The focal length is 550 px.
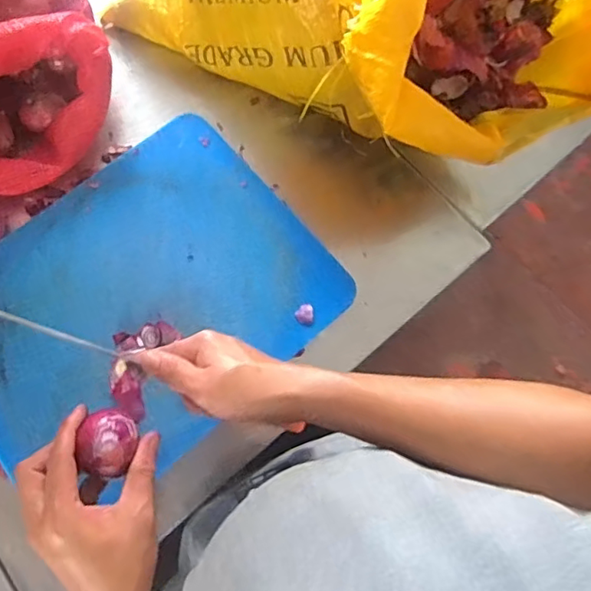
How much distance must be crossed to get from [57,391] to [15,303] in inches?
4.02

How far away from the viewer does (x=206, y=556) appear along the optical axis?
0.408 m

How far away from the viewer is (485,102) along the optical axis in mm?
587

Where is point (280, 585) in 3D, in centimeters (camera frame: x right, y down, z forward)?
(-1.3, 15.3, 33.0)

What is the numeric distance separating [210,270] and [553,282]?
112.9cm

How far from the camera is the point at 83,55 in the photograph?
0.544m

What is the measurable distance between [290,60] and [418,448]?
387 mm

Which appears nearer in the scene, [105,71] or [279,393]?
[279,393]

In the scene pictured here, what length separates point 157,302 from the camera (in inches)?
22.83

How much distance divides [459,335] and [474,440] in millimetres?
1175

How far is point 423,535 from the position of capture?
31.1 centimetres

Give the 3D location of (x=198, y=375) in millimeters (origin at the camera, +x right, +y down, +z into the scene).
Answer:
(-85, 64, 465)

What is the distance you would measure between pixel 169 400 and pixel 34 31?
0.423 metres

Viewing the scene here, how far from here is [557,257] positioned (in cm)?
155.1

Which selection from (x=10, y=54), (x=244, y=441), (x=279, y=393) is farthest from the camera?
(x=244, y=441)

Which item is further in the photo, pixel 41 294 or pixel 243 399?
pixel 41 294

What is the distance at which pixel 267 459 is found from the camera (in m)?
0.595

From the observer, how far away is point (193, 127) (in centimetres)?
61.9

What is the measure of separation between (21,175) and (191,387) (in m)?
0.301

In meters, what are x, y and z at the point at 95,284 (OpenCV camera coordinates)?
(-0.220, -0.013, 0.570)

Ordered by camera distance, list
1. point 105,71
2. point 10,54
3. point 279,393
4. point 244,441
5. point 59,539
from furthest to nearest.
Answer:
point 244,441
point 105,71
point 10,54
point 279,393
point 59,539

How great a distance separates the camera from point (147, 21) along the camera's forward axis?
619 millimetres
